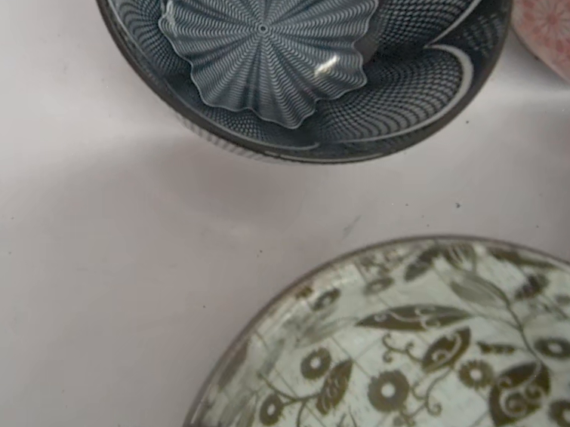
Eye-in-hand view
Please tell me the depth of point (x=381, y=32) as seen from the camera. 17.5 cm.
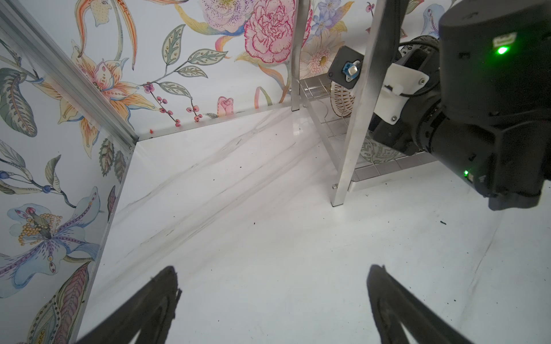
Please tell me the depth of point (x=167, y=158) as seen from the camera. 46.2 cm.
